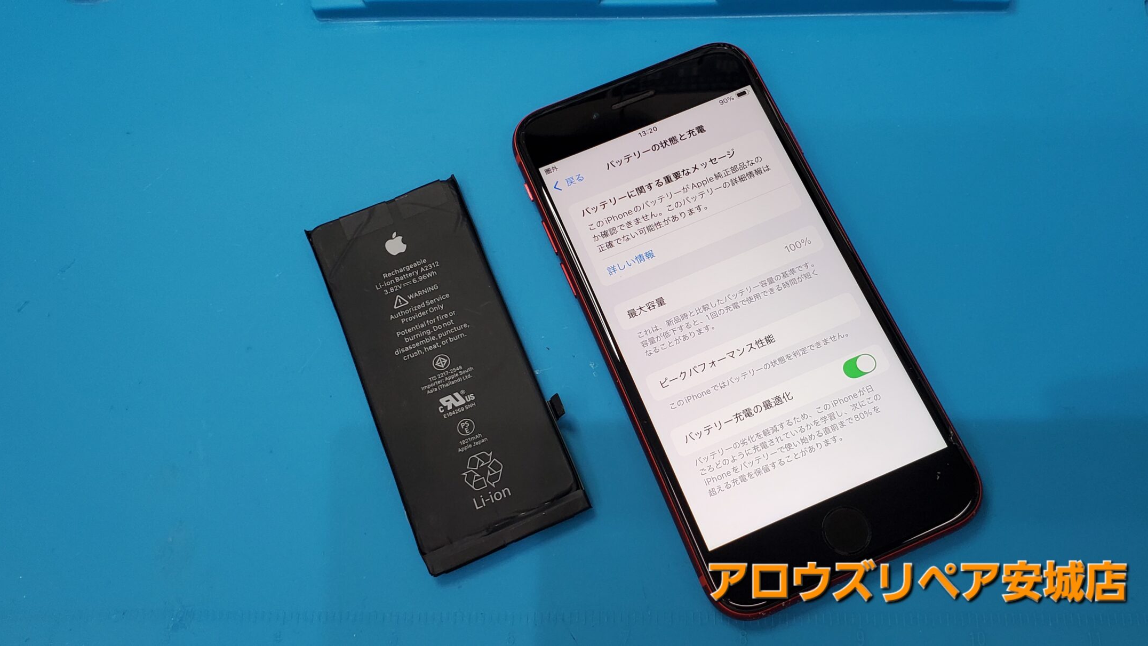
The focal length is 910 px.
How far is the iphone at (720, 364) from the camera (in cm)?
21.9
